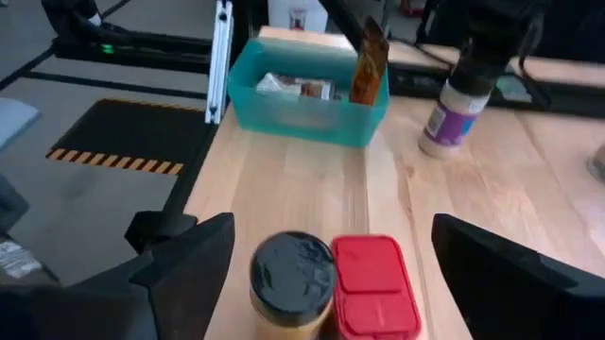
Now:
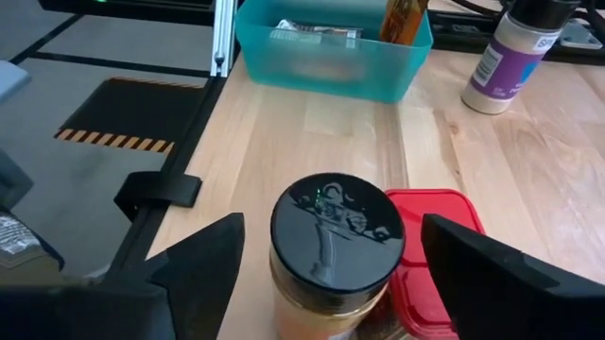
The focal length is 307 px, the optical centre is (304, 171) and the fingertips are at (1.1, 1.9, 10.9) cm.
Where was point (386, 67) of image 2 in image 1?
[352, 121]
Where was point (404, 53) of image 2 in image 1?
[366, 111]
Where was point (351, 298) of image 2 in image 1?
[301, 317]
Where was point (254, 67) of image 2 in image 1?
[243, 118]
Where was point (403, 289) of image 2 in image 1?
[342, 310]
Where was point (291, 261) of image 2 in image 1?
[261, 292]
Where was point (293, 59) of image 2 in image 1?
[276, 112]
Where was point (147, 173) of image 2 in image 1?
[151, 213]
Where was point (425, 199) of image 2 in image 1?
[365, 244]
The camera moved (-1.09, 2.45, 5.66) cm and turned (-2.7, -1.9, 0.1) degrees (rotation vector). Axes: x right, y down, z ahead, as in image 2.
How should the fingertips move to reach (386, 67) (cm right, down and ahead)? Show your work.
Same point in image 1: (352, 121)
Lens distortion: small
Corrected for the turn = (352, 121) rotated by (2.7, 1.9, -0.1) degrees = (363, 106)
Parallax in y = 106 - 67 = 39 px
Pixels from centre = 106 - 171 = -65 px
Depth = (focal length * move down - pixels from centre * move ahead) / parallax = (307 * 2.45 - (-65) * 5.66) / 39 = (752.15 - (-367.9)) / 39 = 1120.05 / 39 = 28.7 cm
Right of the camera = (x - centre x) * depth / focal length = (386 - 304) * 28.7 / 307 = 7.7 cm
Down from the camera = (y - centre y) * depth / focal length = (67 - 171) * 28.7 / 307 = -9.7 cm
From the fingertips = (right, down, depth) - fingertips = (7.7, -9.7, 28.7) - (1.1, 1.9, 10.9) = (6.6, -11.6, 17.8) cm
Between the fingers? no
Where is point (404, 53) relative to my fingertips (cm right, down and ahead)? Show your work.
Same point in image 1: (366, 111)
Lens distortion: small
Corrected for the turn = (366, 111) rotated by (2.7, 1.9, -0.1) degrees = (377, 95)
Parallax in y = 95 - 53 = 42 px
Pixels from centre = 95 - 171 = -76 px
Depth = (focal length * move down - pixels from centre * move ahead) / parallax = (307 * 2.45 - (-76) * 5.66) / 42 = (752.15 - (-430.16)) / 42 = 1182.31 / 42 = 28.2 cm
Right of the camera = (x - centre x) * depth / focal length = (404 - 304) * 28.2 / 307 = 9.2 cm
Down from the camera = (y - centre y) * depth / focal length = (53 - 171) * 28.2 / 307 = -10.8 cm
From the fingertips = (right, down, depth) - fingertips = (9.2, -10.8, 28.2) - (1.1, 1.9, 10.9) = (8.1, -12.7, 17.3) cm
Between the fingers? no
